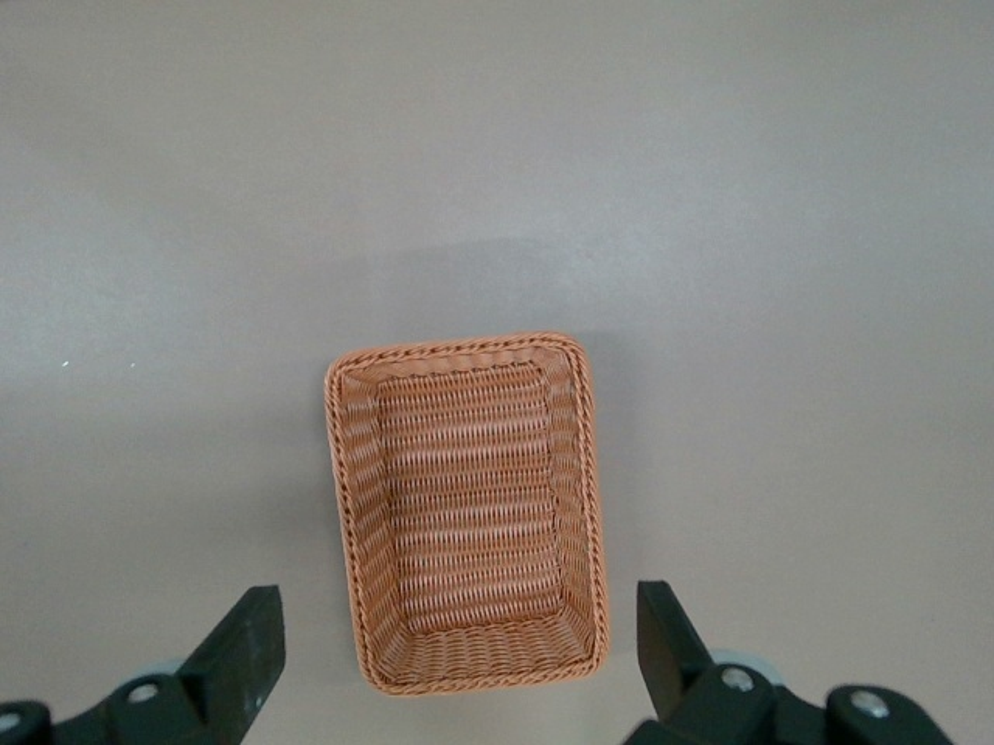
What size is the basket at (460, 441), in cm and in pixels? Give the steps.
Real size ~ 33.3 cm
Edges: (453, 342), (487, 686)
Size in the image = sqrt((487 - 453)**2 + (686 - 342)**2) = 346 px
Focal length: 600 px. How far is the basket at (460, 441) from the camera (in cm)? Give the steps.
Depth = focal length * real size / size in the image = 600 * 33.3 / 346 = 57.7 cm
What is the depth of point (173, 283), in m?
0.601
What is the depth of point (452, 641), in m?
0.622
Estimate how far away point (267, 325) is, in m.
0.606
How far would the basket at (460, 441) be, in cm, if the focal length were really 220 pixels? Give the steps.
Depth = focal length * real size / size in the image = 220 * 33.3 / 346 = 21.2 cm
